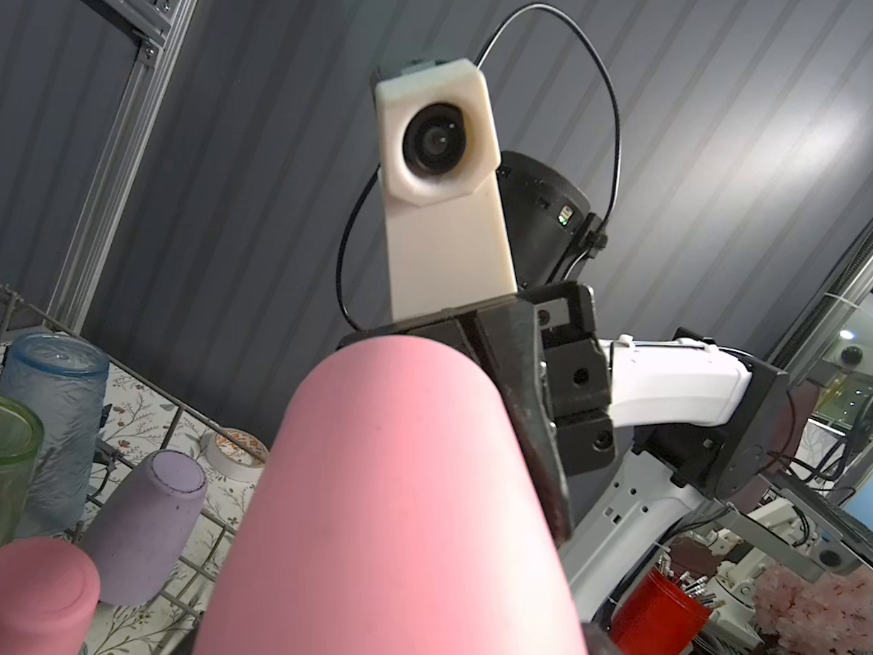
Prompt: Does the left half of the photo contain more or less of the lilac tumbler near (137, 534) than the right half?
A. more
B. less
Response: A.

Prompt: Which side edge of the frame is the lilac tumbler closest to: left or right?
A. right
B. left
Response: B.

